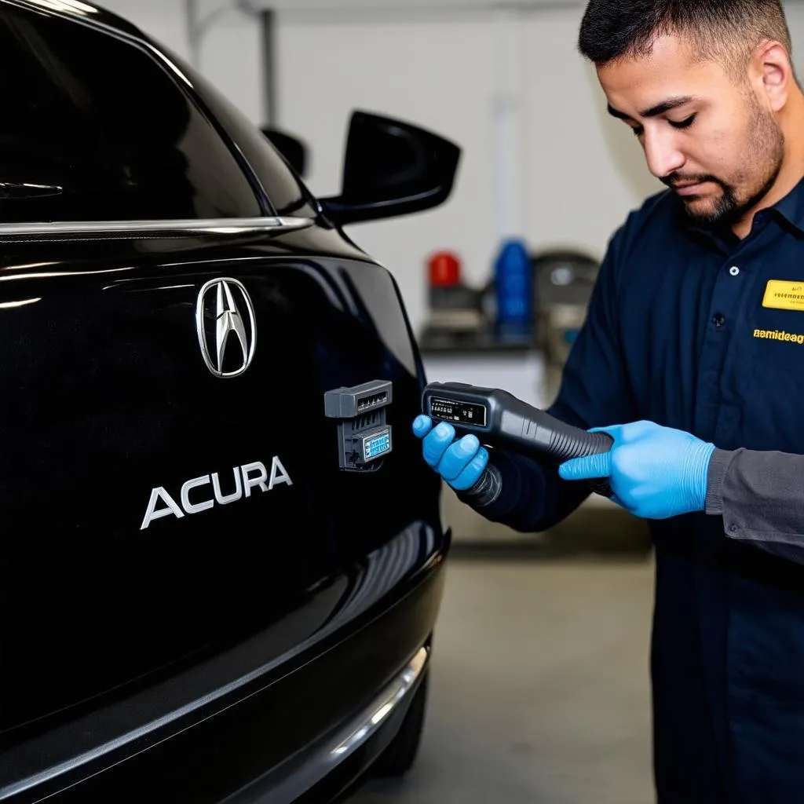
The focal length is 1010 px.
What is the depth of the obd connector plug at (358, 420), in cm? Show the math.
Edges: (362, 383), (362, 472)
Physical size: about 11.2 cm
Size in pixels = 472 - 383 = 89 px
Depth = focal length * physical size / size in pixels = 1010 * 11.2 / 89 = 127.1 cm
